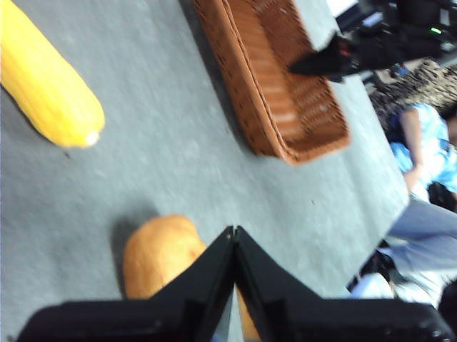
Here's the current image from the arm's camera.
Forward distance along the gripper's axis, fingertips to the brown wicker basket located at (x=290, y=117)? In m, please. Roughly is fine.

0.39 meters

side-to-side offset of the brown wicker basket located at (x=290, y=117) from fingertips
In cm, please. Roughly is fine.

9 centimeters right

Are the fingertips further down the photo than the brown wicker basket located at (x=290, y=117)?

yes

